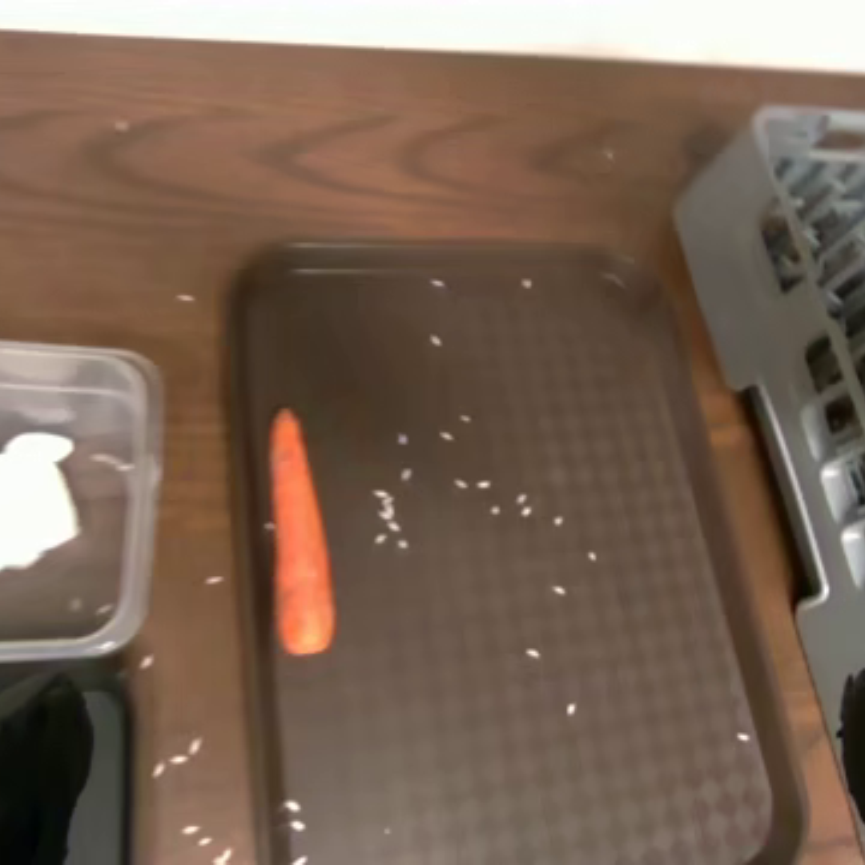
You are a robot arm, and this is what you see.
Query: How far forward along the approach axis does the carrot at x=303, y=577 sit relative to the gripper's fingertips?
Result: 253 mm.
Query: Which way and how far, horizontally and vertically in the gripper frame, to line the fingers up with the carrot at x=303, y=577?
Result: It's 82 mm left and 168 mm down in the gripper's frame.
